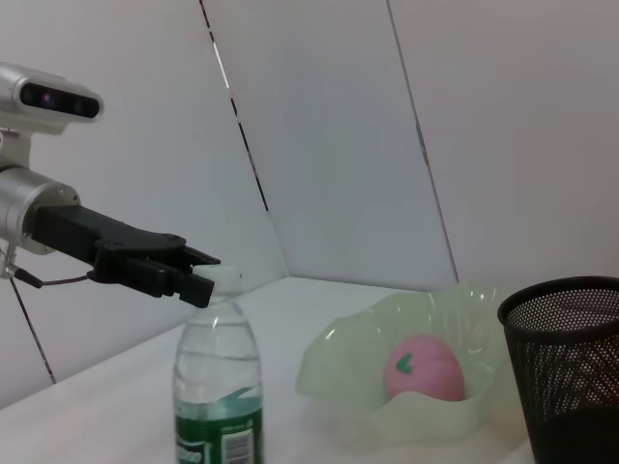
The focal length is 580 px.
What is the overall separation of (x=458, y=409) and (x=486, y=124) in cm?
28.9

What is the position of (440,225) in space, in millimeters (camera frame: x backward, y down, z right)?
(-675, -9, 144)

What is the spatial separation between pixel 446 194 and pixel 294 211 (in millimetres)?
325

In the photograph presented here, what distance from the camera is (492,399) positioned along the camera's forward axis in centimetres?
41.4

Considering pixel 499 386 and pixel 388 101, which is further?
pixel 388 101

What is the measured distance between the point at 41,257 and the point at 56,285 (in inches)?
1.75

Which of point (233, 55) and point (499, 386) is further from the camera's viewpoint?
point (233, 55)

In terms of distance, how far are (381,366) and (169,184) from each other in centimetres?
50.5

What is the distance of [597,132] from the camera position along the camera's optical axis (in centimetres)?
48.7

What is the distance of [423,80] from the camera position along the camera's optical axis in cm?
61.5

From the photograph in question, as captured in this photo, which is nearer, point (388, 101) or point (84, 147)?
point (388, 101)

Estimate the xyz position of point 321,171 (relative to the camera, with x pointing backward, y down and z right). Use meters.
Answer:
(-0.822, -0.087, 0.008)

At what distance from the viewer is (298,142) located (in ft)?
2.761

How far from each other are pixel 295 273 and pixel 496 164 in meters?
0.483

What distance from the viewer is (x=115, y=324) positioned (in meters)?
0.879

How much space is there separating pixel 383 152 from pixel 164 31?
416 millimetres

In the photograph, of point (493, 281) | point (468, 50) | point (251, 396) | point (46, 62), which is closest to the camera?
point (251, 396)

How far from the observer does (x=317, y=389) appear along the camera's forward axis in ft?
1.585

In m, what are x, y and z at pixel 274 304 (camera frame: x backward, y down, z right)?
(-0.888, 0.107, -0.063)

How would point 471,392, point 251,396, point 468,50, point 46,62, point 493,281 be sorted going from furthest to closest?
point 46,62 → point 493,281 → point 468,50 → point 471,392 → point 251,396

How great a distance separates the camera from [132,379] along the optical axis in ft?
2.473

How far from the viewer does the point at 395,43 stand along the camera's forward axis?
627mm

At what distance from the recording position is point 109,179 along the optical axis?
0.860 meters
